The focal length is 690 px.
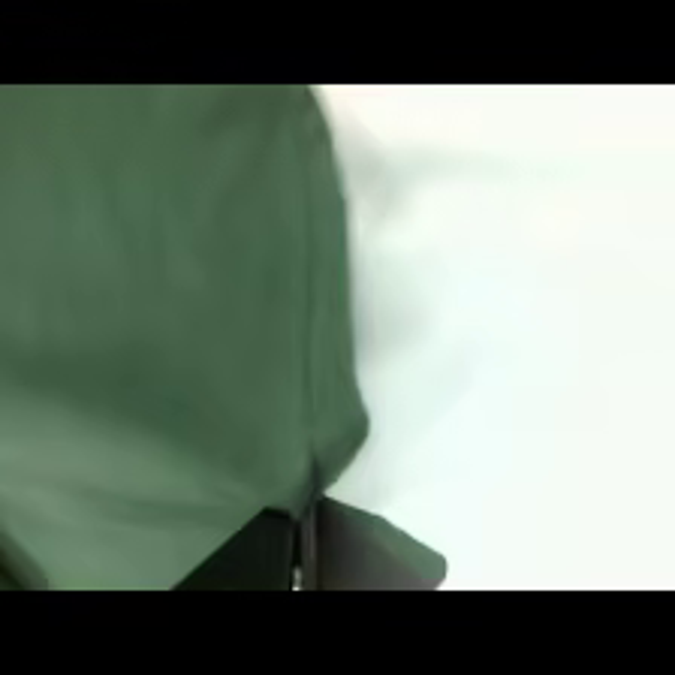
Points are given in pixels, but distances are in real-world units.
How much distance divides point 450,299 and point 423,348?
0.019 meters

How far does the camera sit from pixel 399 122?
0.633ft

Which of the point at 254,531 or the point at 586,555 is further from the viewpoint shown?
the point at 586,555

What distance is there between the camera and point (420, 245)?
20.6 cm

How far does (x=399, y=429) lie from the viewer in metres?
0.237

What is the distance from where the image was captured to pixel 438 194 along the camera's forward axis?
19.7 centimetres

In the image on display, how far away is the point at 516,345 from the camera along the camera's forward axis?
20.6cm

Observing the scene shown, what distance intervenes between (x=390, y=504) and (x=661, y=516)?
0.087m

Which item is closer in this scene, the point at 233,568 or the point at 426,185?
the point at 233,568

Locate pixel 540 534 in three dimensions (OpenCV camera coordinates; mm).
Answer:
(82, 53, 229)

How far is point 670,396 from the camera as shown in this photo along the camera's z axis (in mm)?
193

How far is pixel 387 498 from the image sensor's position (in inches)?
9.87

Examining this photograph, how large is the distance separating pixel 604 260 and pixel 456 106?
5.7cm

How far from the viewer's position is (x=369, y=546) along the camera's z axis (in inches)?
6.00

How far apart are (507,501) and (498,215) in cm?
9.5

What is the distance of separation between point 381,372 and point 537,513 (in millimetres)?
69

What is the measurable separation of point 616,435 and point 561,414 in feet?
0.052

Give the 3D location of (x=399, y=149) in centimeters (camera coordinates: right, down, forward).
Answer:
(3.0, -6.4, 19.6)

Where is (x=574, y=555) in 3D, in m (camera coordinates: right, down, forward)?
(0.092, 0.059, 0.227)

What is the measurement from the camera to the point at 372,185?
209mm
